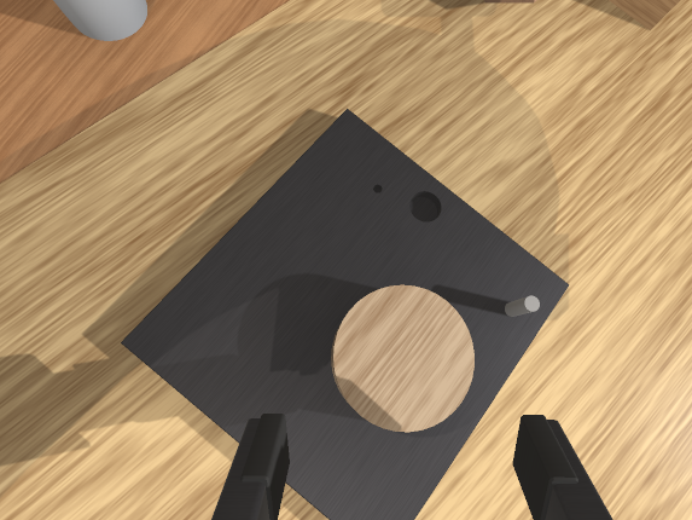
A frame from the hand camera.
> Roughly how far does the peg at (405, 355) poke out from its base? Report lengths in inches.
0.8
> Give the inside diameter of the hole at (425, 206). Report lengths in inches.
0.6
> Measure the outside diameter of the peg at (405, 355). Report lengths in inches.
2.1
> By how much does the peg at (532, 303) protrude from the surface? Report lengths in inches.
0.7
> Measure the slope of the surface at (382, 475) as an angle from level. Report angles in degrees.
0
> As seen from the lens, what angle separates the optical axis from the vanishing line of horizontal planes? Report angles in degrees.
75
